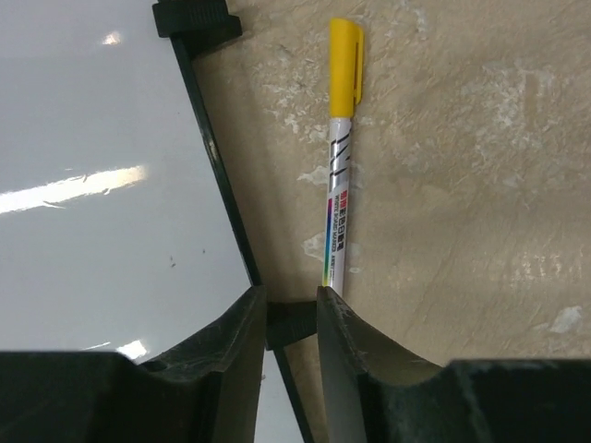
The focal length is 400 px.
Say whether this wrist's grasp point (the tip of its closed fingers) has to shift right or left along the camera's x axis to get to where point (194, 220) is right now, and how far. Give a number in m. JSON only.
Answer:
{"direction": "left", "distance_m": 0.046}

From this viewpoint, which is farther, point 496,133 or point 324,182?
point 324,182

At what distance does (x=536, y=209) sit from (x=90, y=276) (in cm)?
20.9

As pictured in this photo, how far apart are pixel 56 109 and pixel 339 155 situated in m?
0.128

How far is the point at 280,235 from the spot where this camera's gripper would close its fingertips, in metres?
0.073

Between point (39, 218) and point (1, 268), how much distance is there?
32mm

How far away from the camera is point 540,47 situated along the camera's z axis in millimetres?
161

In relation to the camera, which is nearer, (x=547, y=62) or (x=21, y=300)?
(x=547, y=62)

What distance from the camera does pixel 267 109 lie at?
20.3 centimetres

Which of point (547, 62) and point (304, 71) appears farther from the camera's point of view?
point (304, 71)

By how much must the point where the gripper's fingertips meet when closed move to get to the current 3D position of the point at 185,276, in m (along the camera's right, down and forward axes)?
(-0.052, -0.001, 0.047)

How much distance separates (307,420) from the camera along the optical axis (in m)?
0.220

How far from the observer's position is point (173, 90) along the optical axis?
181 millimetres

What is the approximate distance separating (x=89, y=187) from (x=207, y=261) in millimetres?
64

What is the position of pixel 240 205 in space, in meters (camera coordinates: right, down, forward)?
(-0.030, -0.009, 0.220)

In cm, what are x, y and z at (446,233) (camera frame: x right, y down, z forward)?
(7.2, 0.6, 19.0)

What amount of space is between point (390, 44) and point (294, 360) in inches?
6.80

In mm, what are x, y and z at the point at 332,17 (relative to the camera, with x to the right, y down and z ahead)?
(17, -93, 183)

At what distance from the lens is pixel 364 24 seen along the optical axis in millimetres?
179

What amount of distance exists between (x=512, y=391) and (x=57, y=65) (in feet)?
0.670

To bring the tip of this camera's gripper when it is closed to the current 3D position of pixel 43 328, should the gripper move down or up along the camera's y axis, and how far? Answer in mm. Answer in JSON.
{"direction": "down", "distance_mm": 24}

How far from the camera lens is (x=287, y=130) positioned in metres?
0.202

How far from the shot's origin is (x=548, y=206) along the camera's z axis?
0.570 ft

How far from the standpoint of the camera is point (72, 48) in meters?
0.174

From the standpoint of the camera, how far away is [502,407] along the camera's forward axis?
31 millimetres
